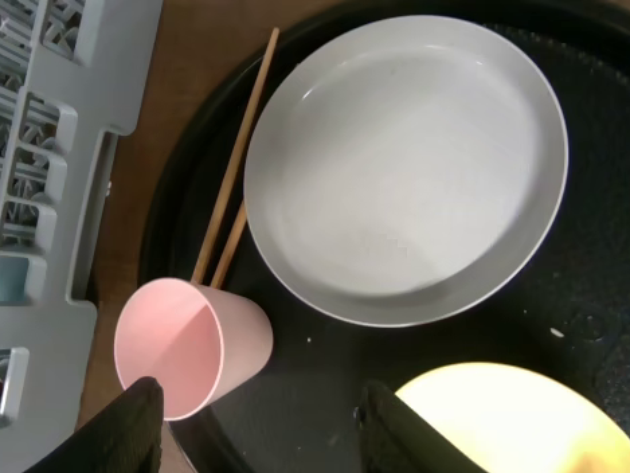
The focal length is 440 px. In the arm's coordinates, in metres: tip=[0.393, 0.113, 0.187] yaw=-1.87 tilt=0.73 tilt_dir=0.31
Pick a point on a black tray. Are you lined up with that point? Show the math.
Black tray: pixel (602, 286)
Going straight down, the gripper lands at: (401, 341)
Error right in the image ~ 0.100 m
Error up in the image ~ 0.031 m
Image right, in the arm's axes = (cos(yaw), sin(yaw)) = (cos(-1.87), sin(-1.87)) = (-0.295, -0.956)
Image up, in the arm's axes = (-sin(yaw), cos(yaw)) = (0.956, -0.295)
Move = error right * image right + error up * image up = 0.100 * (-0.295, -0.956) + 0.031 * (0.956, -0.295) = (0.000, -0.105) m
New position = tip + move = (0.393, 0.113) + (0.000, -0.105) = (0.393, 0.008) m
Length of the move = sqrt(0.000**2 + (-0.105)**2) = 0.105 m
Lined up (within 0.02 m)? 0.105 >= 0.02, so no
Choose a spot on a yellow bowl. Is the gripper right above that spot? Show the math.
Yellow bowl: pixel (531, 430)
Going straight down, the gripper lands at: (401, 341)
Error right in the image ~ 0.065 m
Error up in the image ~ -0.043 m
Image right, in the arm's axes = (cos(yaw), sin(yaw)) = (cos(-1.87), sin(-1.87)) = (-0.295, -0.956)
Image up, in the arm's axes = (-sin(yaw), cos(yaw)) = (0.956, -0.295)
Move = error right * image right + error up * image up = 0.065 * (-0.295, -0.956) + (-0.043) * (0.956, -0.295) = (-0.060, -0.049) m
New position = tip + move = (0.393, 0.113) + (-0.060, -0.049) = (0.333, 0.064) m
Length of the move = sqrt((-0.060)**2 + (-0.049)**2) = 0.077 m
Lined up (within 0.02 m)? 0.077 >= 0.02, so no
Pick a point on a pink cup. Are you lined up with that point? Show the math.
Pink cup: pixel (194, 336)
Going straight down, the gripper lands at: (401, 341)
Error right in the image ~ -0.125 m
Error up in the image ~ 0.000 m
Image right, in the arm's axes = (cos(yaw), sin(yaw)) = (cos(-1.87), sin(-1.87)) = (-0.295, -0.956)
Image up, in the arm's axes = (-sin(yaw), cos(yaw)) = (0.956, -0.295)
Move = error right * image right + error up * image up = -0.125 * (-0.295, -0.956) + 0.000 * (0.956, -0.295) = (0.037, 0.119) m
New position = tip + move = (0.393, 0.113) + (0.037, 0.119) = (0.430, 0.232) m
Length of the move = sqrt(0.037**2 + 0.119**2) = 0.125 m
Lined up (within 0.02 m)? 0.125 >= 0.02, so no
